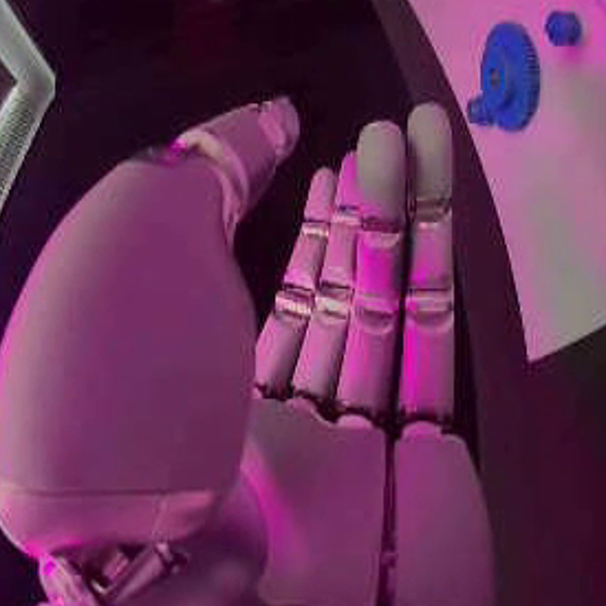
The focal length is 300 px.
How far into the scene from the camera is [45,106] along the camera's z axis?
3.682ft

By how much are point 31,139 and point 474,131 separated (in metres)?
1.926

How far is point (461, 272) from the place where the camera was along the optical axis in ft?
1.152

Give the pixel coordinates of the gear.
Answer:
[510,76]

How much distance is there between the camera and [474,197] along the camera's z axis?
0.289 meters

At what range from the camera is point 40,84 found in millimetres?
1066

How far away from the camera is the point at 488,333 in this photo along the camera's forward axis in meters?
0.291

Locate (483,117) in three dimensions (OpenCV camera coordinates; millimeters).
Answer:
(161, -113, 215)

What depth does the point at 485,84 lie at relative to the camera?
7.26 inches

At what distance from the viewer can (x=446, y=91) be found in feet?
0.990

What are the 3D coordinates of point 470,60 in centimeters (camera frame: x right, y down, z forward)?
(17.0, -16.7, 22.6)

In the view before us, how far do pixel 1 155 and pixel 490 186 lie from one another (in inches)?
76.24

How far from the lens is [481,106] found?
212 mm

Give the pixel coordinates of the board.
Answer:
(576,225)
